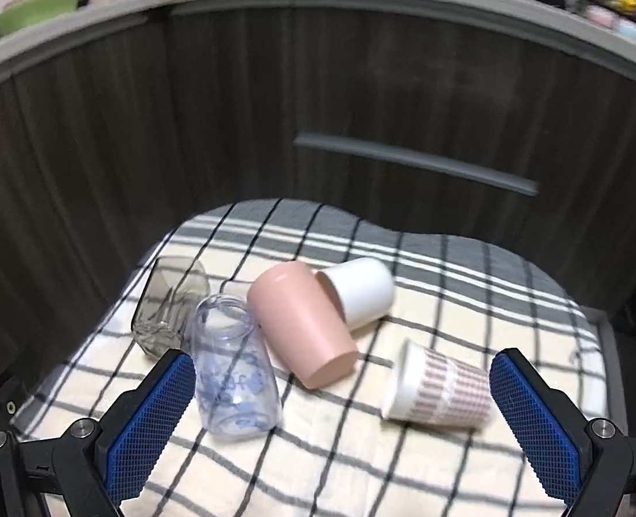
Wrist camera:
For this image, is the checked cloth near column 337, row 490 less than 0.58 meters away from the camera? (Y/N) Y
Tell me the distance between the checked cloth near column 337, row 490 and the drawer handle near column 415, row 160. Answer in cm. 69.1 centimeters
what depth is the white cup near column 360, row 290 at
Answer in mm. 339 millimeters
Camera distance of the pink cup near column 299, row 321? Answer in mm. 306 millimeters
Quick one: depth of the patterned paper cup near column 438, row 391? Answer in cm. 25.7 centimeters
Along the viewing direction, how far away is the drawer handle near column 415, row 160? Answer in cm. 76.6 centimeters
